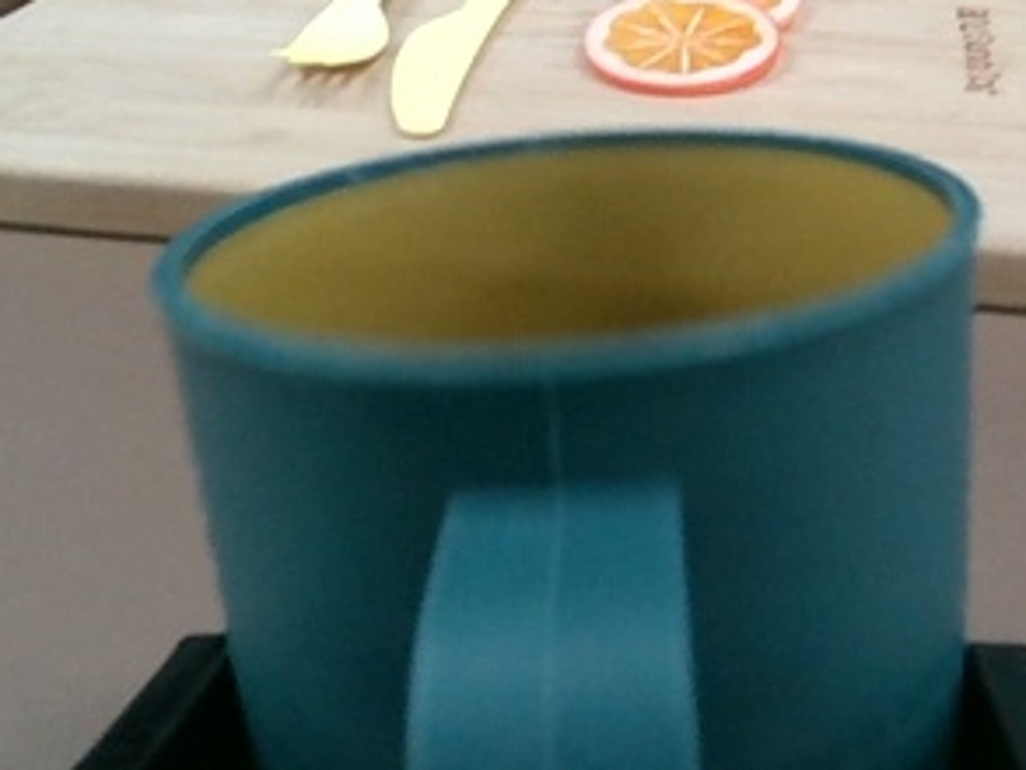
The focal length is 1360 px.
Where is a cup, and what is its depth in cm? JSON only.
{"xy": [579, 418], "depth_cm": 10.5}
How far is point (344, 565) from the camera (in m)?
0.11
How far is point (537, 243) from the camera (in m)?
0.17
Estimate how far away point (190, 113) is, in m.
0.36
